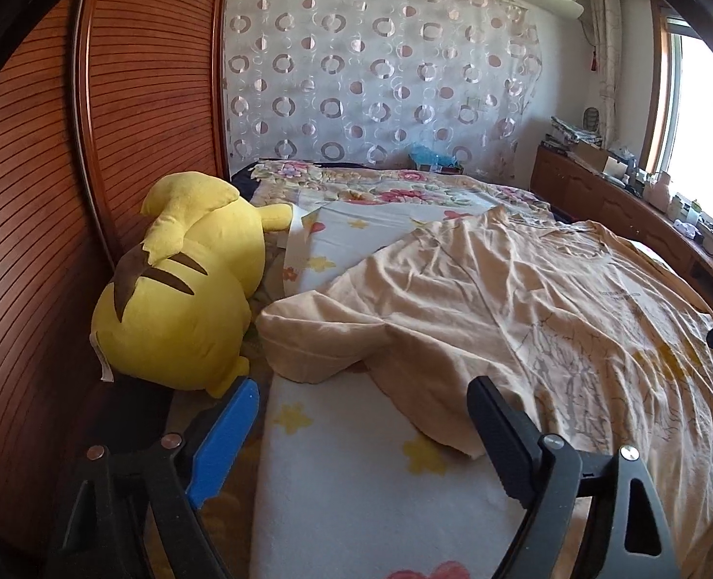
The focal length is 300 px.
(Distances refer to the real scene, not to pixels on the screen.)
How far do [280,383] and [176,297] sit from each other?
0.776 ft

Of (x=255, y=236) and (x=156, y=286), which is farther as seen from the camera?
(x=255, y=236)

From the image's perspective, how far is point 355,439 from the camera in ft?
0.444

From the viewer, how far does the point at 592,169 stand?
4.130 ft

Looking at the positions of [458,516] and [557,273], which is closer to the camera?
[458,516]

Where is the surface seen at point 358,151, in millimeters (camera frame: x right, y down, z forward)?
(8, -903, 1819)

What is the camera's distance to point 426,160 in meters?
1.722

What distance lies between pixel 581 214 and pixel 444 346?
74.00 inches

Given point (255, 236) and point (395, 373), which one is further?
point (255, 236)

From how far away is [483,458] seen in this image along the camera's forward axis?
0.407 feet

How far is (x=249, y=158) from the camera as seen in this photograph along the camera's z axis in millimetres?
1799

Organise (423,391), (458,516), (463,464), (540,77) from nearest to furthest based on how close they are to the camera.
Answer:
1. (458,516)
2. (463,464)
3. (423,391)
4. (540,77)

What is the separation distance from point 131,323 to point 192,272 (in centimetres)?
11.3

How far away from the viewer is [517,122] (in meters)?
1.616

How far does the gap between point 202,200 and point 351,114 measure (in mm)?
1637

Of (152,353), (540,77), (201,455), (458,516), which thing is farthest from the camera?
(540,77)

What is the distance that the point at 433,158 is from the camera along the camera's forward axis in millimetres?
1703

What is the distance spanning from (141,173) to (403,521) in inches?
31.41

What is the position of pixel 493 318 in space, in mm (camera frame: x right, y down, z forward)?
(99, 20, 201)

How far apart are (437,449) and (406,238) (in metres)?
0.208

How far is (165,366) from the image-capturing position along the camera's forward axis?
0.297 m

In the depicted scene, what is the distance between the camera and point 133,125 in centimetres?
46.5

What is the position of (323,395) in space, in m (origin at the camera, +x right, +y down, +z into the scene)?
(-0.018, 0.057, 0.155)
